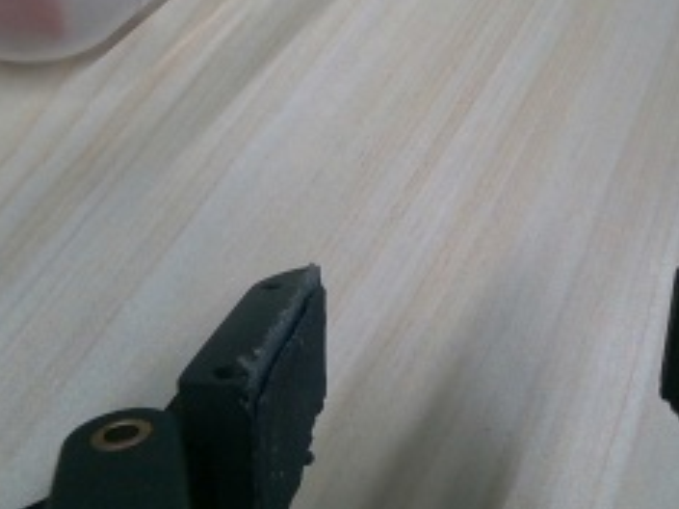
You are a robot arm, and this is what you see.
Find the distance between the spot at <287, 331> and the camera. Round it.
9 cm
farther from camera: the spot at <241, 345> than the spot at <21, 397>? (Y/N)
N
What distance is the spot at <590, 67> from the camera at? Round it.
17 cm
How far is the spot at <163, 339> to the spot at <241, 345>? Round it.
6 cm
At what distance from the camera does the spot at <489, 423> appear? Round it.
13 cm
